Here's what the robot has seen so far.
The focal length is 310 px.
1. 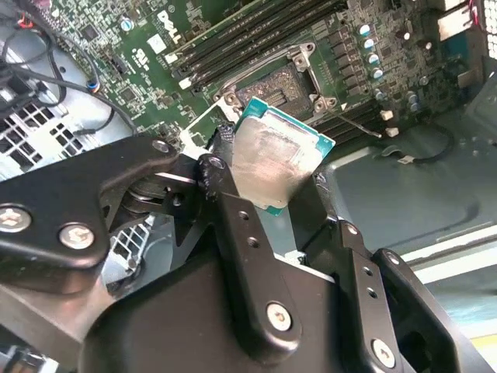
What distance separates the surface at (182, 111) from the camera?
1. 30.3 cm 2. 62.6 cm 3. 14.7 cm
1.

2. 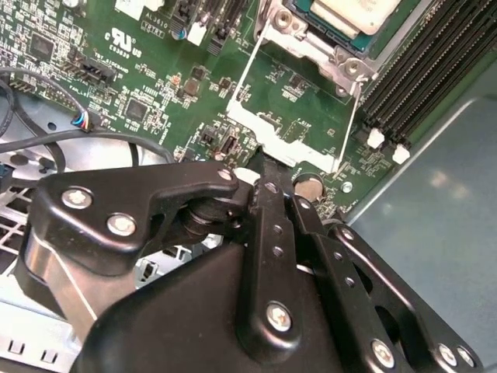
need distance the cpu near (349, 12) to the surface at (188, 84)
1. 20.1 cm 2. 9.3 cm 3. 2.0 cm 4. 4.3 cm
2.

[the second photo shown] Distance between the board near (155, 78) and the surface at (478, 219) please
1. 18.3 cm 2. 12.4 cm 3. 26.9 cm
1.

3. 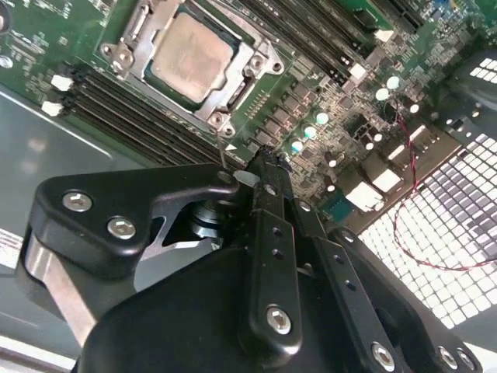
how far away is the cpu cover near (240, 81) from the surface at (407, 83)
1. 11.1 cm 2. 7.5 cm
1.

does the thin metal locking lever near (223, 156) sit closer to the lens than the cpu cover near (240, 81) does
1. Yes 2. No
2.

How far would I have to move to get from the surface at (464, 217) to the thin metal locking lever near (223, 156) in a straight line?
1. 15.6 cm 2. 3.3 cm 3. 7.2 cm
1.

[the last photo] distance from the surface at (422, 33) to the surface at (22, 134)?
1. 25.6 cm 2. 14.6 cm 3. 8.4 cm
1.

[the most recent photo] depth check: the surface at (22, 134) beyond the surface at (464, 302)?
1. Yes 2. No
1.

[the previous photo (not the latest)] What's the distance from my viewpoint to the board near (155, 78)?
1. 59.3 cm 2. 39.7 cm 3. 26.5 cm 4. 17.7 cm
4.

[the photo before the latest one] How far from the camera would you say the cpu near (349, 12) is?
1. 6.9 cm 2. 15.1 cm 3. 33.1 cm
2.

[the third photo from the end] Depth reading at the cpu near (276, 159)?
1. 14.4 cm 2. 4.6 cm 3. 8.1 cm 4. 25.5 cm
1.

